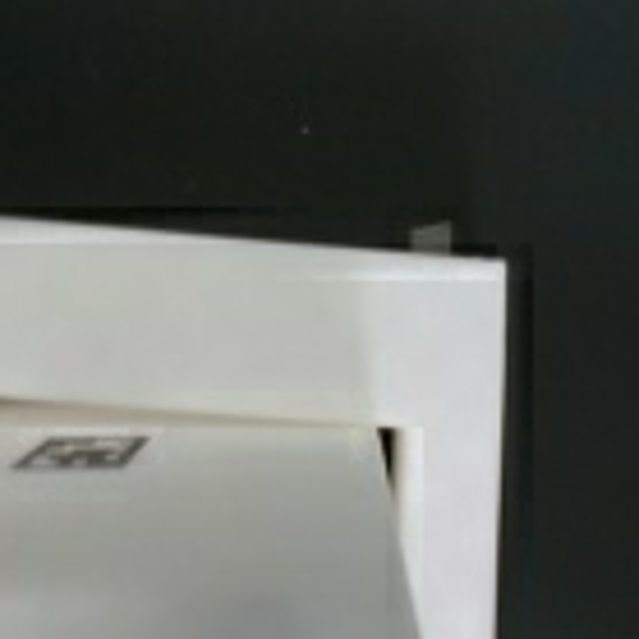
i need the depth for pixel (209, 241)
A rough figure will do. 6 inches
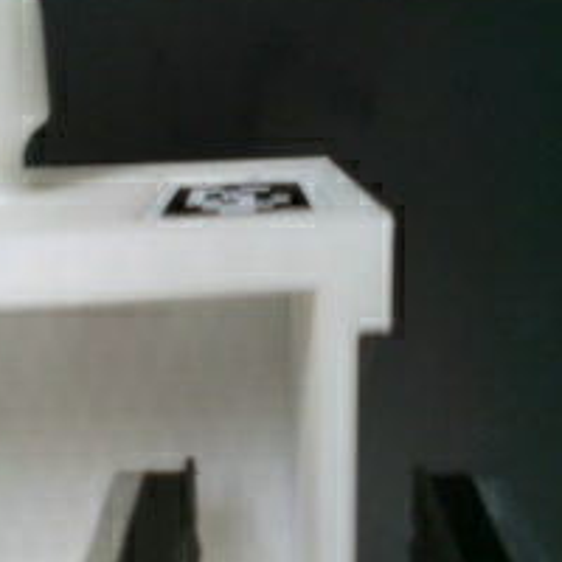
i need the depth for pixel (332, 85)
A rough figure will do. 5 inches
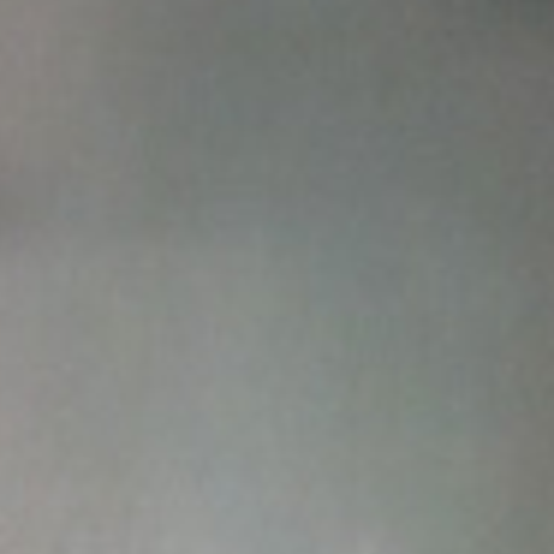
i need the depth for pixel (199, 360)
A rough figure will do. 4 inches
